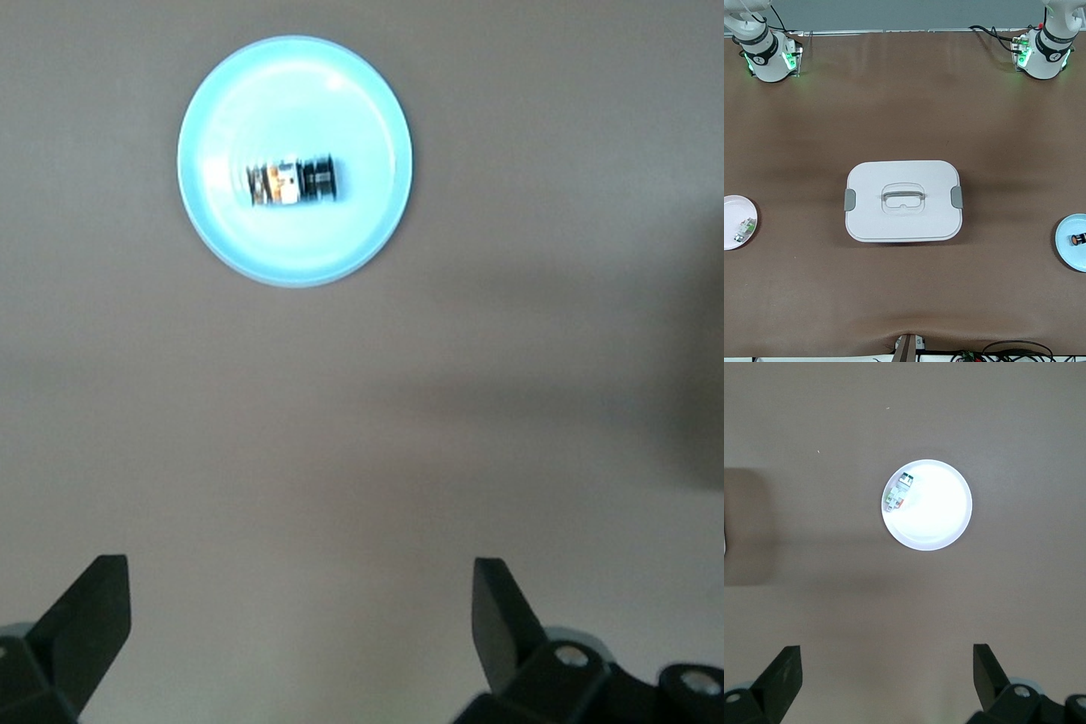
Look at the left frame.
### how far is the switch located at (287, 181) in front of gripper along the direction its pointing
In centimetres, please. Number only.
29

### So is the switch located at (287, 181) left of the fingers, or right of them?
left

